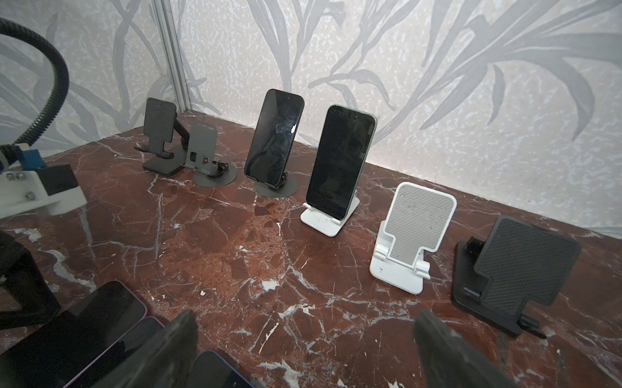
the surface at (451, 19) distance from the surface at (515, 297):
419 mm
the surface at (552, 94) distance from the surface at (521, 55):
83 mm
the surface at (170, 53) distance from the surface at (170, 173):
446 mm
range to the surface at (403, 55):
438 mm
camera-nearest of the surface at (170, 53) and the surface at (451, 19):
The surface at (451, 19)
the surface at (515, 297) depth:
233 mm
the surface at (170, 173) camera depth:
427 mm
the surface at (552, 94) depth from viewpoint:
372 mm
